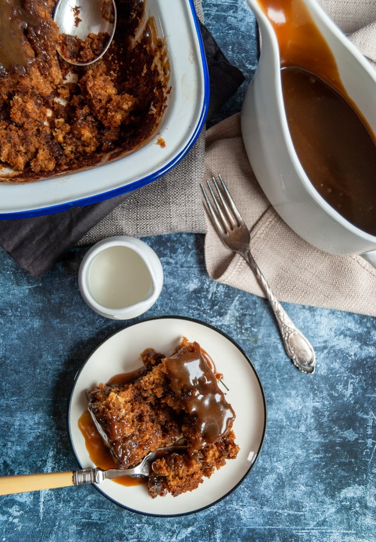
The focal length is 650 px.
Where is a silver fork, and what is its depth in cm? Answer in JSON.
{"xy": [241, 246], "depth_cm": 55.3}
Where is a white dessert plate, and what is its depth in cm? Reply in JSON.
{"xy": [235, 394], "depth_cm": 55.4}
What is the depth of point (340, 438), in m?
0.580
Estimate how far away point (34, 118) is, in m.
0.506
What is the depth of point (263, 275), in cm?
56.2
